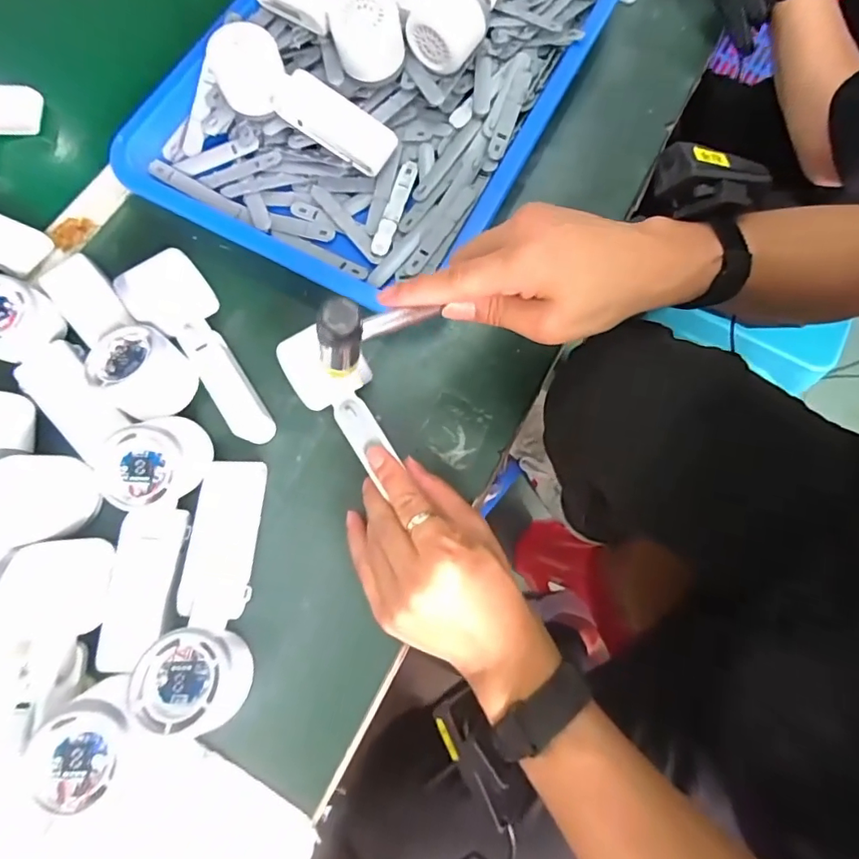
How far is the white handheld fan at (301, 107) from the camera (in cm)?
43.7
